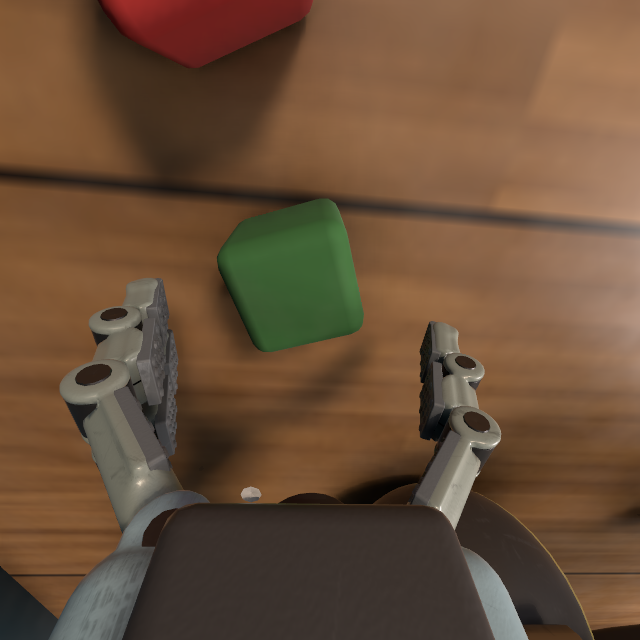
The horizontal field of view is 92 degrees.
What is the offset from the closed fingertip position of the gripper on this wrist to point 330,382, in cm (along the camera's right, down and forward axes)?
(1.6, 4.2, 8.3)

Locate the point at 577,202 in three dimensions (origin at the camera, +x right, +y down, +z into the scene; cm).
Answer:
(13.8, -6.3, 16.5)

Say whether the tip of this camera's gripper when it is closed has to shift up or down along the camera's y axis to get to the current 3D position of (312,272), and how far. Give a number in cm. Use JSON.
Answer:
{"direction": "up", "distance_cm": 2.3}

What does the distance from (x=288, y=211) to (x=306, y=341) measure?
2.44 inches

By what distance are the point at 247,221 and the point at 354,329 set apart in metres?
0.07

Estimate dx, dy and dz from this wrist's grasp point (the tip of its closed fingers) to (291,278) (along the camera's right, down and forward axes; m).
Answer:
(-0.003, -0.021, -0.022)

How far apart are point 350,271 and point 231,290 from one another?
0.05 metres

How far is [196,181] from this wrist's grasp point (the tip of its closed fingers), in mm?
91

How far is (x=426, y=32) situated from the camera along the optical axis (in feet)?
0.41

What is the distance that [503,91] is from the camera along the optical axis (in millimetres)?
138

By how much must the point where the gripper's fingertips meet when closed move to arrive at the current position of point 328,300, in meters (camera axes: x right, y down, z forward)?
(0.012, -0.013, -0.016)

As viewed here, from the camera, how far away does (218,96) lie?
0.444 ft

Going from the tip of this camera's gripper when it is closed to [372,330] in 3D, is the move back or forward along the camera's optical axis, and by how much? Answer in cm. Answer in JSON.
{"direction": "forward", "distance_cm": 6.0}

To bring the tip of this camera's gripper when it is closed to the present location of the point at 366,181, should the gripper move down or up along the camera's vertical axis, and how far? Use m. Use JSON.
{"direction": "up", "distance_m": 0.075}

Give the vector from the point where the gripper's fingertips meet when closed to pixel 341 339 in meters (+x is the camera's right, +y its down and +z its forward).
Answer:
(0.023, 0.009, 0.063)

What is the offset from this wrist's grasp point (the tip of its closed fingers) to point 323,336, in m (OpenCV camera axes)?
(0.010, 0.003, -0.006)

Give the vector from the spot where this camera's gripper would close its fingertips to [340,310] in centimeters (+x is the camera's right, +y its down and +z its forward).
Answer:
(1.7, -0.9, -1.3)

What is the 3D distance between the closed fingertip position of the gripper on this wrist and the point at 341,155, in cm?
8.7

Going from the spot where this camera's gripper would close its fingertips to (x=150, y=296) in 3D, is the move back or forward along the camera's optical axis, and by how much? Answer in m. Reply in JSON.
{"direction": "back", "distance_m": 0.031}

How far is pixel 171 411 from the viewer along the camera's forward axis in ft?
0.36
